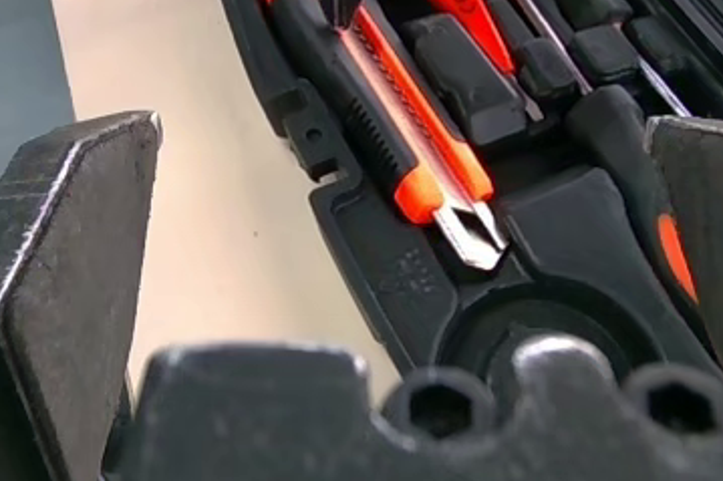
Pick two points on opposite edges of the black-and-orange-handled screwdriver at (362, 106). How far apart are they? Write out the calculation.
Actual span ≈ 1.8 cm
Edges: (341, 120), (390, 88)
Span in the image = √((390 - 341)² + (120 - 88)²) = 59 px
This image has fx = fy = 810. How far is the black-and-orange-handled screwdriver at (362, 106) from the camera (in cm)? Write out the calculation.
Depth = focal length · actual span / span in the image = 810 · 1.8 / 59 = 24.7 cm
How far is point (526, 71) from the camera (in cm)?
25.3
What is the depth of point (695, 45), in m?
0.259
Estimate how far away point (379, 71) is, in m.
0.253
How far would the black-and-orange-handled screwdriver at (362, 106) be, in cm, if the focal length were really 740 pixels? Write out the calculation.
Depth = focal length · actual span / span in the image = 740 · 1.8 / 59 = 22.6 cm
